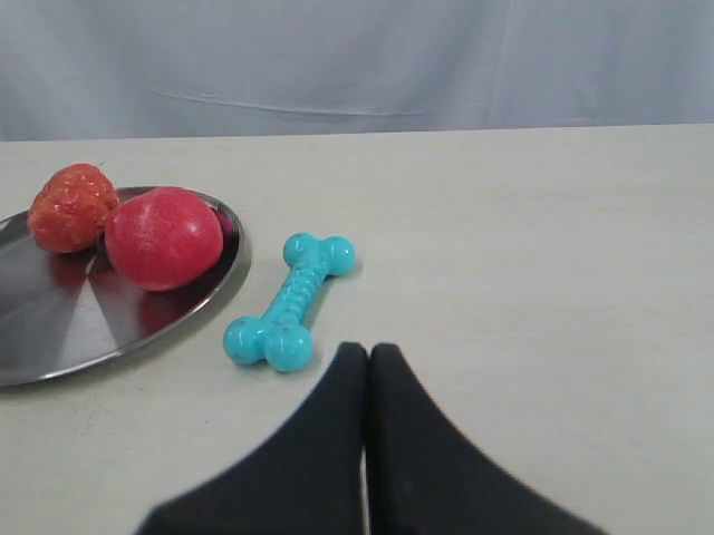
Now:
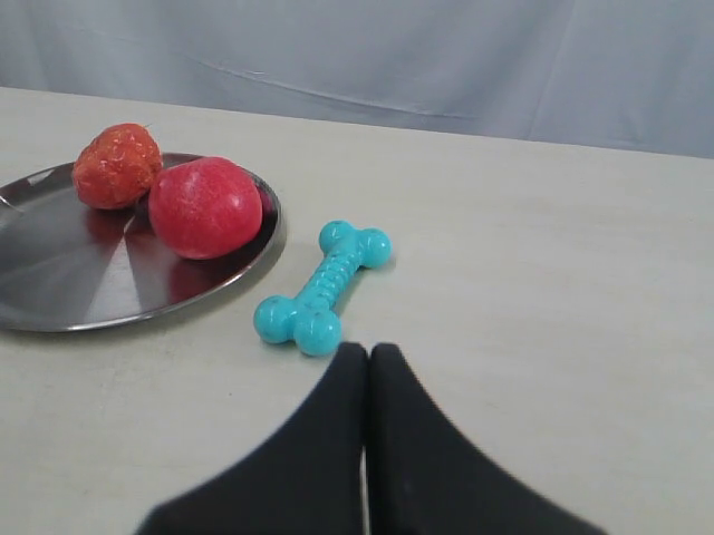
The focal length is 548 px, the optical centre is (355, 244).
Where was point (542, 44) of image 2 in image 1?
[486, 33]
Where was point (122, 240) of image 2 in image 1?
[85, 281]
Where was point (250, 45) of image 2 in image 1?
[200, 69]
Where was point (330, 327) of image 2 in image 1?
[301, 340]
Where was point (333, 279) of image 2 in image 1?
[299, 292]
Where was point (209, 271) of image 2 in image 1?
[175, 301]
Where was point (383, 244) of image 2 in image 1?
[346, 251]
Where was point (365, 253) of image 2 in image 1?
[329, 262]
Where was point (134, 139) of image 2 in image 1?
[85, 179]
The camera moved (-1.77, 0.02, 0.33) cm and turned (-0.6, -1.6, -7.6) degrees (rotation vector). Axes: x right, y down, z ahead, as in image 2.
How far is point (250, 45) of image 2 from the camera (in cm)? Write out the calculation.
In image 1: (200, 69)
Lens distortion: small
Without the rotation = (200, 69) rotated by (0.6, 1.6, 7.6) degrees = (241, 46)
Disparity in x = 241 - 250 = -9 px, too small to triangulate
Depth by eye ≈ 105.4 cm
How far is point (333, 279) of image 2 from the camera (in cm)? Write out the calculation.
In image 1: (299, 292)
Lens distortion: small
Without the rotation = (299, 292) rotated by (0.6, 1.6, 7.6) degrees = (309, 279)
Disparity in x = 309 - 333 = -24 px
Pixels from centre = 309 - 355 = -46 px
Depth = (focal length · move right - pixels from centre · move ahead) / disparity = (548 · (-1.77) - (-46) · 0.33) / (-24) = (-969.96 - (-15.18)) / (-24) = -954.78 / (-24) = 39.8 cm
